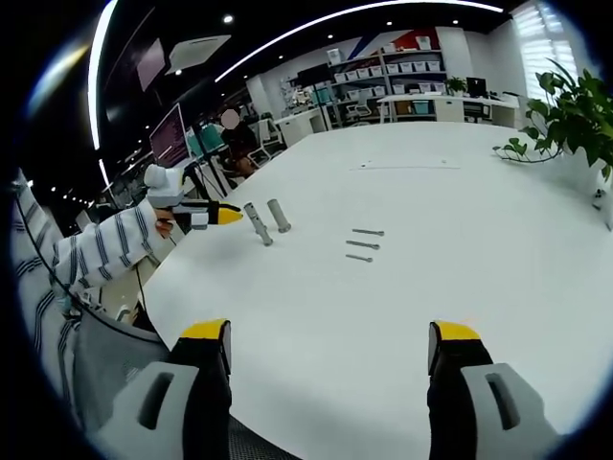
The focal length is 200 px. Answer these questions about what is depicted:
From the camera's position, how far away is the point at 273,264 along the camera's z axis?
1.061 ft

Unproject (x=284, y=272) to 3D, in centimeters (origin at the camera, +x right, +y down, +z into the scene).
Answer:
(-5.3, 5.7, 30.0)

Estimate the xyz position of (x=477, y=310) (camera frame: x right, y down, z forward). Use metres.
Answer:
(0.172, 0.083, 0.162)

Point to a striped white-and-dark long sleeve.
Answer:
(104,248)

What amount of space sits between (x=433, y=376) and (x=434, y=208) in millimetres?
286

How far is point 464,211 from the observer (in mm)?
281

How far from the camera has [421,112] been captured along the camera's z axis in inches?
143.17

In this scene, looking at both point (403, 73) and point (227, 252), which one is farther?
point (403, 73)

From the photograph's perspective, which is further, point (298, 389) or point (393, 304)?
point (393, 304)

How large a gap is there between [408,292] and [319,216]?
0.756 ft

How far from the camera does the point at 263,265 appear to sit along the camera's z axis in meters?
0.326

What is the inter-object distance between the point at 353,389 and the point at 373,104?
5.410 meters

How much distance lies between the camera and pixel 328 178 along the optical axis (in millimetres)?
520

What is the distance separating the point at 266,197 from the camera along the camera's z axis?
544 mm

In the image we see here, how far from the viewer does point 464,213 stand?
0.911 feet

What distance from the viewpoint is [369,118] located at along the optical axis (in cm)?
419.5

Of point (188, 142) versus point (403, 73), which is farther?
point (403, 73)

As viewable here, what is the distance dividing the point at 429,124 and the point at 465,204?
0.710 m
